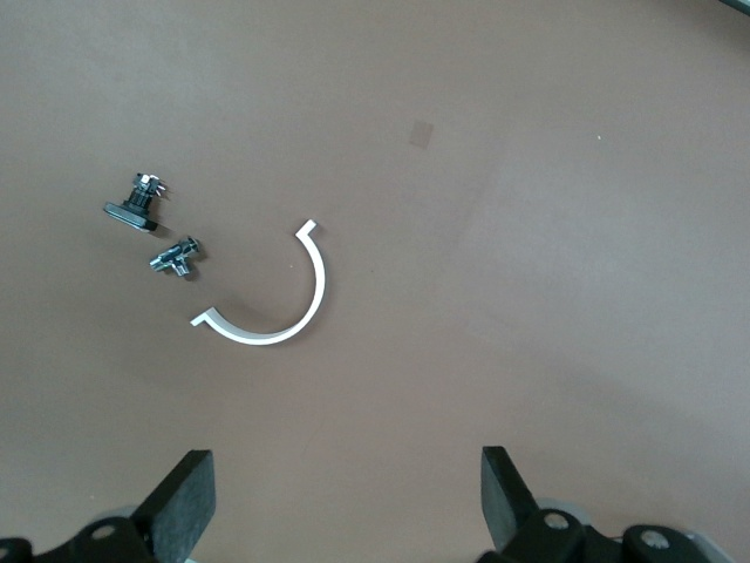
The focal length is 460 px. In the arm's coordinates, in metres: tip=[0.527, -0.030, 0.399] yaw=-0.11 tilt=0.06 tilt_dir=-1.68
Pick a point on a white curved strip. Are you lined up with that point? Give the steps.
White curved strip: pixel (212, 317)
Spot straight below the gripper: (370, 287)
Offset right in the picture ≈ -0.194 m
Offset up in the picture ≈ -0.029 m
Picture right, in the arm's axes = (cos(yaw), sin(yaw)) = (cos(-0.11), sin(-0.11)) = (0.994, -0.110)
Picture up, in the arm's axes = (-sin(yaw), cos(yaw)) = (0.110, 0.994)
Move = offset right × picture right + offset up × picture up = -0.194 × (0.994, -0.110) + (-0.029) × (0.110, 0.994) = (-0.196, -0.007) m
Target = tip + move = (0.527, -0.030) + (-0.196, -0.007) = (0.331, -0.037) m
Length of the move = √((-0.196)² + (-0.007)²) = 0.196 m
Lined up (within 0.02 m)? 0.196 ≥ 0.02, so no
